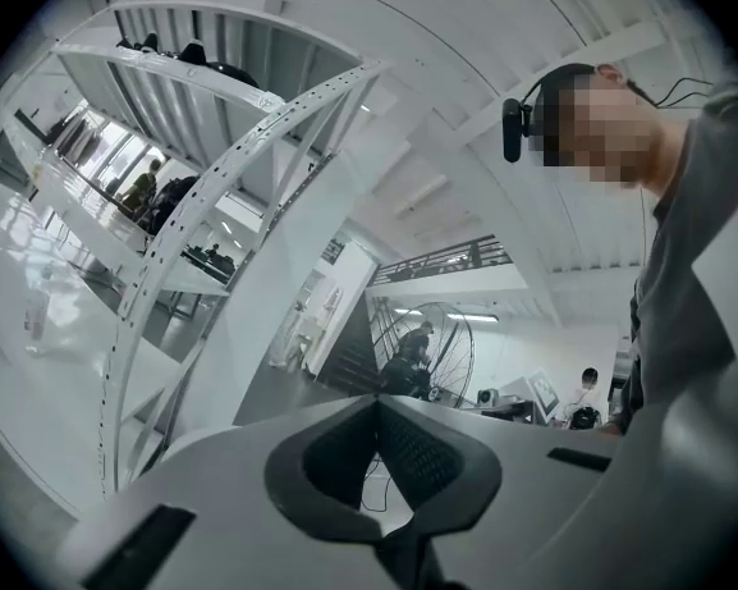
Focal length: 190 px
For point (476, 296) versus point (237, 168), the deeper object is point (476, 296).
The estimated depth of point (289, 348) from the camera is 2918 mm.
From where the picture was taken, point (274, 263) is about 706 mm away.
